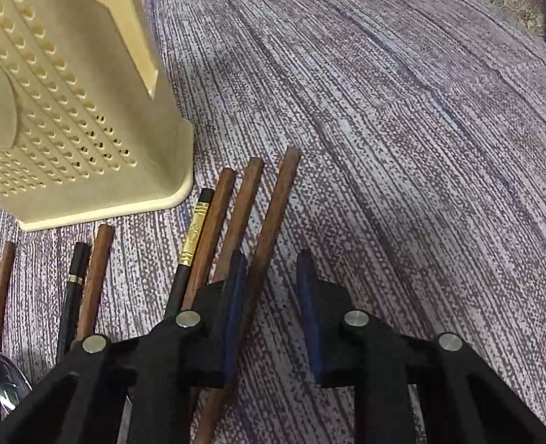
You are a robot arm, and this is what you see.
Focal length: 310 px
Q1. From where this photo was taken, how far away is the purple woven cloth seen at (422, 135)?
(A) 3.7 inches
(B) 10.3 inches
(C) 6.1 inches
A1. C

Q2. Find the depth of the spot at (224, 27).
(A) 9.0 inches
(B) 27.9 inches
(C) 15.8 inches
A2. A

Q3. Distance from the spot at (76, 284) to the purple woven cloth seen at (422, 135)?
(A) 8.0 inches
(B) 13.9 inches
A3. A

